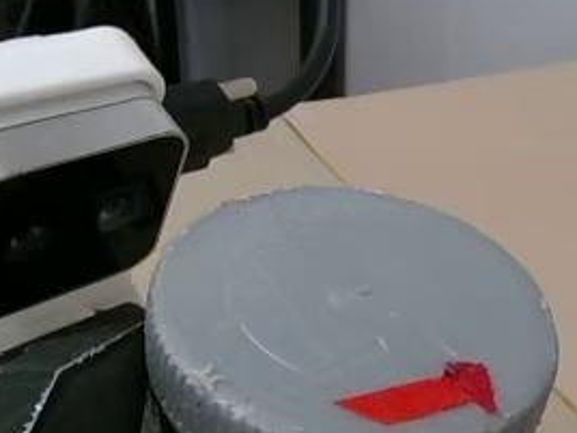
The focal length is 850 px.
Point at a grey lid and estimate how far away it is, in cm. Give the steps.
Pixel: (298, 300)
Edge pixels: (147, 347), (556, 347)
Apparent span = 556 - 147 = 409 px
Physical span ≈ 4.4 cm
Depth = focal length * physical span / apparent span = 850 * 4.4 / 409 = 9.1 cm
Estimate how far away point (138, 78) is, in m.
0.15
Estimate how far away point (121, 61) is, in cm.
14.8
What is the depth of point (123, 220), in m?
0.15
